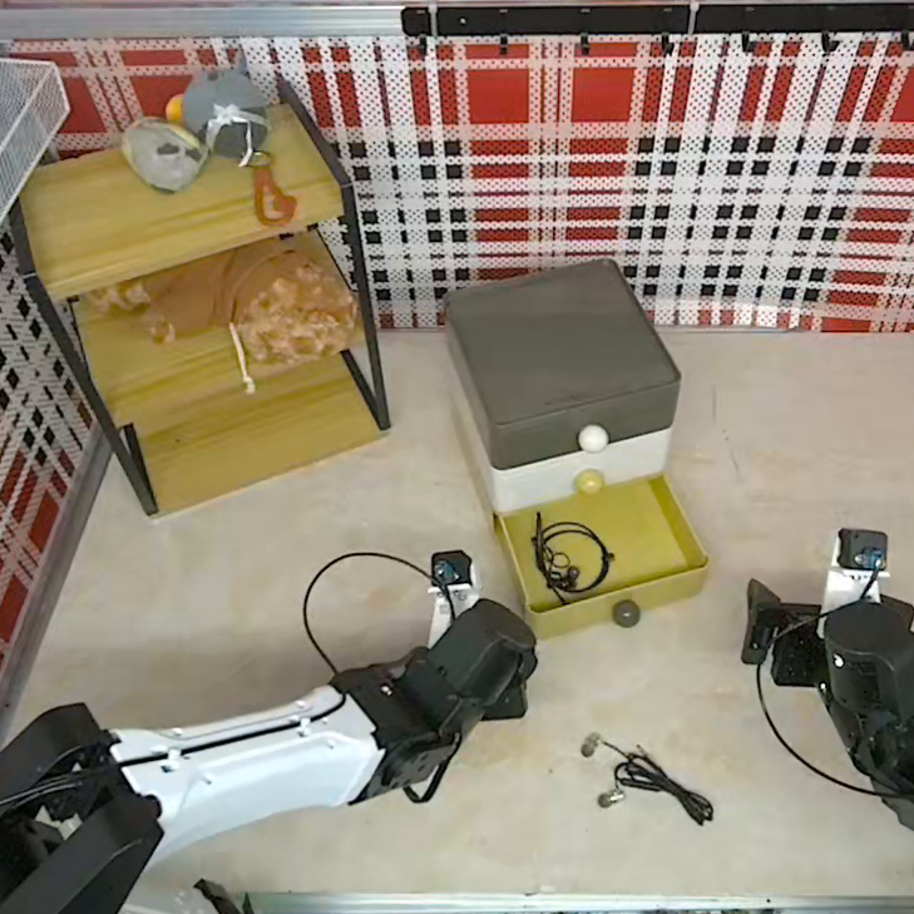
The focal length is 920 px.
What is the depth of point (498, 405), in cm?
88.5
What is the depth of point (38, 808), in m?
0.488
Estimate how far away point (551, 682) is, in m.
0.925
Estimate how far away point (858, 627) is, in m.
0.653
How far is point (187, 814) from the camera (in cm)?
47.0
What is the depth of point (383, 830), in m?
0.845
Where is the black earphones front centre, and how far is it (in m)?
(637, 770), 0.867 m
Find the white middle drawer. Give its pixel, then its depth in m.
(541, 475), 0.929 m
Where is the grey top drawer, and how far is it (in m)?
(558, 357), 0.926 m
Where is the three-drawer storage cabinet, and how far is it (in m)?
(571, 393), 0.894 m
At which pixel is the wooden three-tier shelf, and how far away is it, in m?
(208, 280), 0.913 m
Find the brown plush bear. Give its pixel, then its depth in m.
(292, 299), 0.904 m
